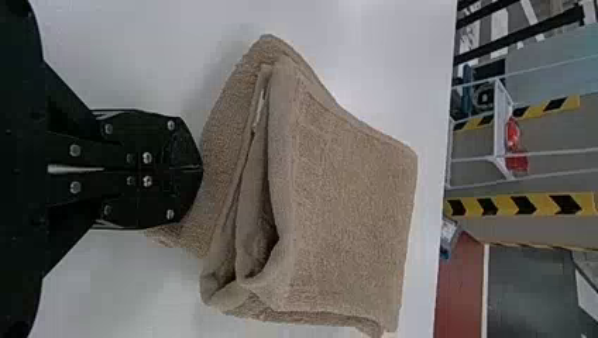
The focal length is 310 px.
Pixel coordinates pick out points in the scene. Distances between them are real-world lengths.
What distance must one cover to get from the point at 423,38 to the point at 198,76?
1.240ft

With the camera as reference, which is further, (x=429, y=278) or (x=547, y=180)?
(x=547, y=180)

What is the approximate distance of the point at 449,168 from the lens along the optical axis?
209.9 centimetres

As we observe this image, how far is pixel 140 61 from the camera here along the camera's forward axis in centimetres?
19.0

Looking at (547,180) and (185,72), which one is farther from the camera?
(547,180)

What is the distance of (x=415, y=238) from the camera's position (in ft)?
1.199

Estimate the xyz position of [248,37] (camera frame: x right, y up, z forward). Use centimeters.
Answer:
(-4.4, 10.5, 24.6)

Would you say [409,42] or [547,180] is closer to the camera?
[409,42]

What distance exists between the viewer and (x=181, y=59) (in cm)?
20.8

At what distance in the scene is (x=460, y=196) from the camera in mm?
2003

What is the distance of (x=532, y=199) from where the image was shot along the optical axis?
1705 mm

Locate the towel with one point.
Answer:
(344,204)

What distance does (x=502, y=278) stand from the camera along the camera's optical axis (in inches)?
105.19

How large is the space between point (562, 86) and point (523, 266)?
81.08 inches

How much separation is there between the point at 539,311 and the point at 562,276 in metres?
1.268

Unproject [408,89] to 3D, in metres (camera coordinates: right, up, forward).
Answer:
(0.139, 0.104, 0.405)

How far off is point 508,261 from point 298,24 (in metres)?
3.314

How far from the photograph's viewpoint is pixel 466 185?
1.989 meters
